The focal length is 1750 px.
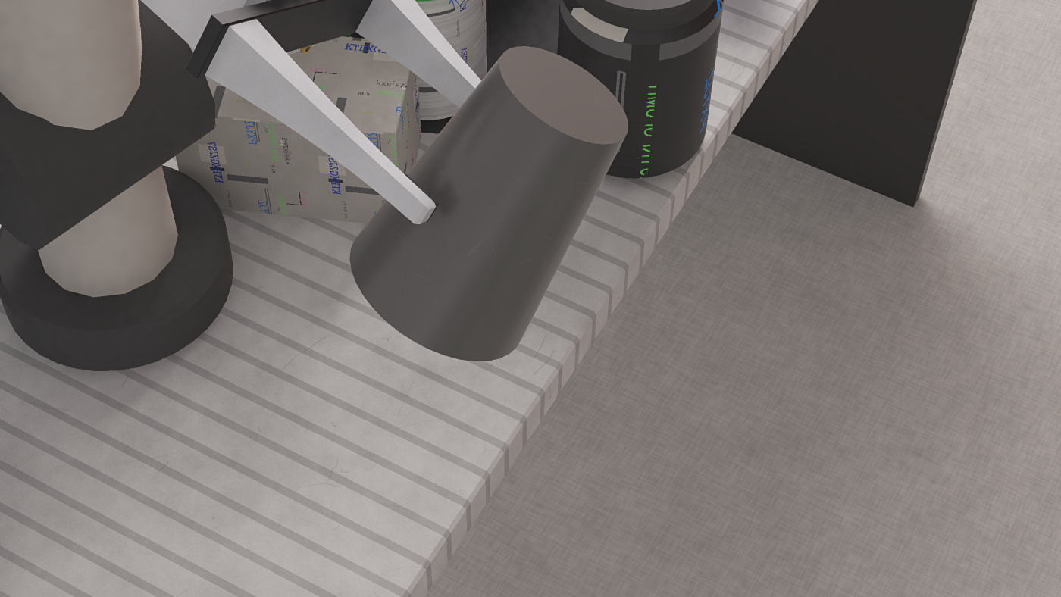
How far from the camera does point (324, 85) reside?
0.955m

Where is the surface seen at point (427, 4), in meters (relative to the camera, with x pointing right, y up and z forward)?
(-0.057, 0.162, 0.967)

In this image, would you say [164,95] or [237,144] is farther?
[237,144]

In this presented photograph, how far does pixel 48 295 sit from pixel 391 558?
23.2 cm

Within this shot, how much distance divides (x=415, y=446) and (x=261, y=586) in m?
0.109

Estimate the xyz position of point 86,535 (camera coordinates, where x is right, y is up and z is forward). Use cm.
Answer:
(-22.2, -11.8, 87.6)

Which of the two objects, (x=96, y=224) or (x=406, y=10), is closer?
(x=406, y=10)

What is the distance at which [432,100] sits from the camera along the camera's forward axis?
102.3 centimetres

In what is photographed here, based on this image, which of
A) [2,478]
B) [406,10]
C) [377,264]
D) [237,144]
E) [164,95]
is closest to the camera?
[377,264]

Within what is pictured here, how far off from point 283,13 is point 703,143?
0.479 m

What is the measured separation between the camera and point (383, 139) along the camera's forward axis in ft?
3.080

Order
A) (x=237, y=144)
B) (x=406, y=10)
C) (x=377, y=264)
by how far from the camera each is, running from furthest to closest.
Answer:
1. (x=237, y=144)
2. (x=406, y=10)
3. (x=377, y=264)

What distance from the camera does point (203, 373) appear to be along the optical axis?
3.069 feet

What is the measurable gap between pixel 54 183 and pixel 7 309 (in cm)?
14.1

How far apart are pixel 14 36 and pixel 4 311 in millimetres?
244

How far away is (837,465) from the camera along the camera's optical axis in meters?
1.804

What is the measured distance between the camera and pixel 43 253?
912mm

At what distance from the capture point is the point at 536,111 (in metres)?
0.558

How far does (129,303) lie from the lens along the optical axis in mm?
919

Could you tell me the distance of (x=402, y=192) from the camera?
1.867 feet

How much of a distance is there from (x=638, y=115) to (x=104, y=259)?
29.8cm

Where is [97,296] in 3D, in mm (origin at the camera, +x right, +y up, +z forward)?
(-228, 1, 922)
